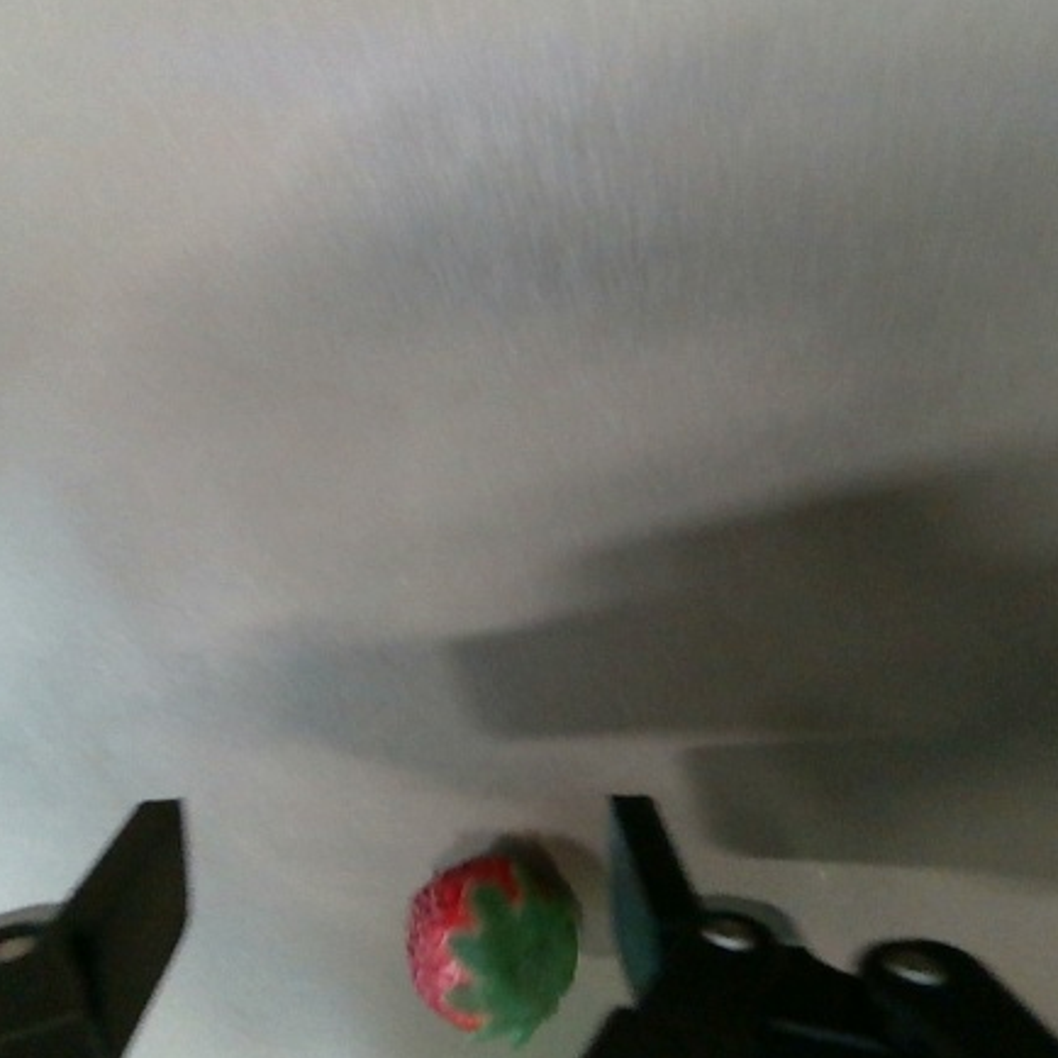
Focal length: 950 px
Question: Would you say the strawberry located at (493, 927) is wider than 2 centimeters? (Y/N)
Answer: Y.

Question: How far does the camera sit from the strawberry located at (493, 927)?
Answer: Roughly 17.8 centimeters.

